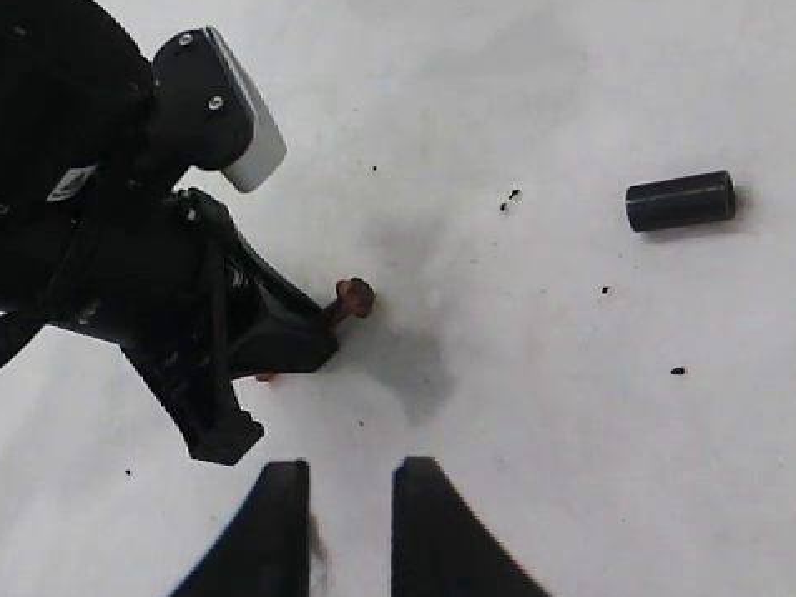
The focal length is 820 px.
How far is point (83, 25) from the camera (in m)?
0.23
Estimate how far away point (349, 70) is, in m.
0.44
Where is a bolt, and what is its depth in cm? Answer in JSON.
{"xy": [353, 291], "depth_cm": 36.8}
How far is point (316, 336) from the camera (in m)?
0.36
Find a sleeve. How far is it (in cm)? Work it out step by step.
Location: (682, 198)
Edge pixels: (677, 179), (685, 226)
Apparent size = sqrt((685 - 677)^2 + (226 - 179)^2) = 48 px
True size ≈ 1.7 cm
Distance = focal length * true size / apparent size = 820 * 1.7 / 48 = 29.0 cm
